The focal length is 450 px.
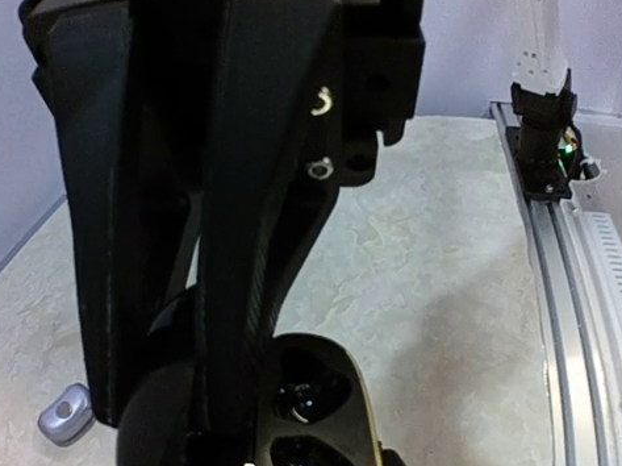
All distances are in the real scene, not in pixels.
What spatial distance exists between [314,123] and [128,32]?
4.3 cm

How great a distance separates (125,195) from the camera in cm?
7.0

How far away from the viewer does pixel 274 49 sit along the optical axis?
7.0 centimetres

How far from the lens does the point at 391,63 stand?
0.102 meters

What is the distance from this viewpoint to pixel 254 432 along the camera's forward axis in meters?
0.071

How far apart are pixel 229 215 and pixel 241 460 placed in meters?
0.041

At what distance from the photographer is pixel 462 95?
782 millimetres

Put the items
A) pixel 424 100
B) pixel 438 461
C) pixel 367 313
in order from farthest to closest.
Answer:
pixel 424 100 > pixel 367 313 > pixel 438 461

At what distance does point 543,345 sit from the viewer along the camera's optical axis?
372mm

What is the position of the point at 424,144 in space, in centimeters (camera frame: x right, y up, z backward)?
(17.7, 13.9, -67.8)

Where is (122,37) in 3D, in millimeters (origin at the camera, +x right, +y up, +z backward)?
(-34, 36, -72)

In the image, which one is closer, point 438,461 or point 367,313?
point 438,461

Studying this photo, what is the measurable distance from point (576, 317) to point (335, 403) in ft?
1.343

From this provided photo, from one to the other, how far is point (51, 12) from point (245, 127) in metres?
0.056

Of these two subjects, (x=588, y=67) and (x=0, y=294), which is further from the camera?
(x=588, y=67)

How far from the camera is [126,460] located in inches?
2.30

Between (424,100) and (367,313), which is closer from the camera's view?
(367,313)

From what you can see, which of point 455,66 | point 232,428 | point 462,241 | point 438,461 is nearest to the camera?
point 232,428

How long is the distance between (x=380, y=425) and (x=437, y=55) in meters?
0.646

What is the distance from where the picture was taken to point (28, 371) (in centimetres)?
40.7

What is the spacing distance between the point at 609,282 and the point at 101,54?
508mm

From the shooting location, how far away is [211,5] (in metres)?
0.080

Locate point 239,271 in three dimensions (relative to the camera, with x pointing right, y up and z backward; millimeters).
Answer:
(-10, -6, -65)
